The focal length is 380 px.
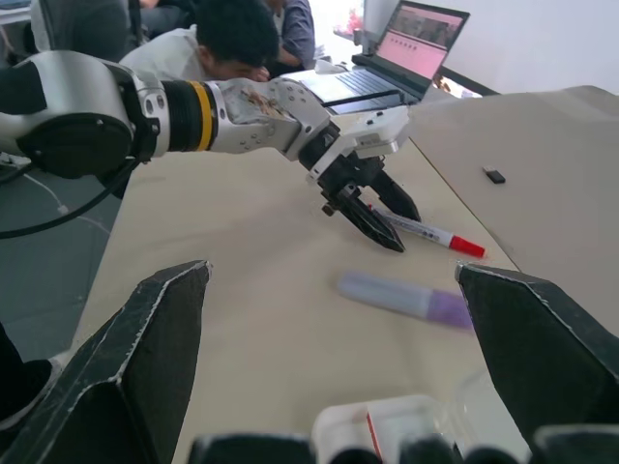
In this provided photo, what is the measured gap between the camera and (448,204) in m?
0.427

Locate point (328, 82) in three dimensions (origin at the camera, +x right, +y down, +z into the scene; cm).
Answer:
(6.8, -45.4, 114.9)

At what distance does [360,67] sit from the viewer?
125.6cm

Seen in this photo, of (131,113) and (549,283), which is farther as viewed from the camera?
(131,113)

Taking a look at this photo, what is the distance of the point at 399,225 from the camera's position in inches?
15.56

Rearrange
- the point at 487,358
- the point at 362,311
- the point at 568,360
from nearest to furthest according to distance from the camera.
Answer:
the point at 568,360 → the point at 487,358 → the point at 362,311

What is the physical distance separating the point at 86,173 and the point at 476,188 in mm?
402

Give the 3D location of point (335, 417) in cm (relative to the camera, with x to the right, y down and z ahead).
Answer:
(1.9, 12.0, 24.8)

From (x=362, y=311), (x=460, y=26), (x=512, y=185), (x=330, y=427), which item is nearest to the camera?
(x=330, y=427)

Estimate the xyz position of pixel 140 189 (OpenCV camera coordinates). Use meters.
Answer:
(-0.204, -0.053, 0.469)

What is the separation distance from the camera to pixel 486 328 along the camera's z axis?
3.45 inches

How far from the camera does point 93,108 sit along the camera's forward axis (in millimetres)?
236

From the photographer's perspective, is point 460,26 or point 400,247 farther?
point 460,26

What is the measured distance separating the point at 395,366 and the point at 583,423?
8.94 inches

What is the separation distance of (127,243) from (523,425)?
38.7 cm

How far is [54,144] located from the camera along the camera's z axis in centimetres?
23.7

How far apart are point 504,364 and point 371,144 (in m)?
0.262

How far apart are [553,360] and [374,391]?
215mm

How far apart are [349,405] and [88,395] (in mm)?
228

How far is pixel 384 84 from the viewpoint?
3.676ft

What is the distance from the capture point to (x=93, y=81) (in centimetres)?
24.2

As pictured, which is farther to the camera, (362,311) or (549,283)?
(362,311)

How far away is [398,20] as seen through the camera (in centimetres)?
116.6
